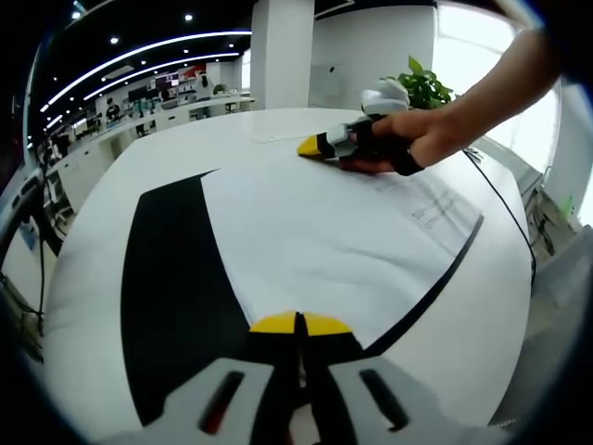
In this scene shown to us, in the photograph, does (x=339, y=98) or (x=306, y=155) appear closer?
(x=306, y=155)

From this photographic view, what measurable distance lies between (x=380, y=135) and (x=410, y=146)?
4.1cm

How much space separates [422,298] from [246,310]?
141 millimetres

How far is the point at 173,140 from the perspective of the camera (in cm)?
49.0

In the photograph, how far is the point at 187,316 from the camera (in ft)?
0.37

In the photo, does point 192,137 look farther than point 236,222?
Yes

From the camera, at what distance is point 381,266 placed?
149 mm

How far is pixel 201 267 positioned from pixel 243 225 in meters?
0.06

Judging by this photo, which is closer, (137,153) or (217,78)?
(137,153)

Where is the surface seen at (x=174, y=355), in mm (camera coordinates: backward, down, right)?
(-88, 89, -84)

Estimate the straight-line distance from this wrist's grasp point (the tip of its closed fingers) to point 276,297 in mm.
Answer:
26

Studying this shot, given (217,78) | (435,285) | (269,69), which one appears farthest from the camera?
(217,78)

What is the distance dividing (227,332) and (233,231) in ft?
0.33

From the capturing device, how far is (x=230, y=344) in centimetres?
10.3

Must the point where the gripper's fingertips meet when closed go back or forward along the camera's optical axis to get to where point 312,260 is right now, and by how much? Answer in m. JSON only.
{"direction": "forward", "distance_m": 0.042}

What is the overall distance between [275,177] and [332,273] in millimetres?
167

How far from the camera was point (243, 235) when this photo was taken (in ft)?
0.59

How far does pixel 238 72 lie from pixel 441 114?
7.75 m

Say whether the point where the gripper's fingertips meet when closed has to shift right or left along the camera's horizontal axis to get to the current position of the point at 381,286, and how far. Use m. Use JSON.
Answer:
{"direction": "right", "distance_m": 0.060}

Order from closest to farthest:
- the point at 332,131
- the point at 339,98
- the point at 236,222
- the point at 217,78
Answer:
the point at 236,222 → the point at 332,131 → the point at 339,98 → the point at 217,78

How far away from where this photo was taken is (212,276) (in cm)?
14.3

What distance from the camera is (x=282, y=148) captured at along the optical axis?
37.9 centimetres

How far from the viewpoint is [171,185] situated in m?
0.26

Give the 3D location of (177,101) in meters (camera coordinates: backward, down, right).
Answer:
(-2.778, -2.419, -2.428)

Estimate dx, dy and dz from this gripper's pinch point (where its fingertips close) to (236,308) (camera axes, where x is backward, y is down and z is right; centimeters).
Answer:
(-0.9, 0.2, -4.8)

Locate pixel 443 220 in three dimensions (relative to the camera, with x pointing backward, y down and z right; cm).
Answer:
(-19.8, -0.3, 18.3)

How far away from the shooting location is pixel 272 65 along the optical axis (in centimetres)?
200.2
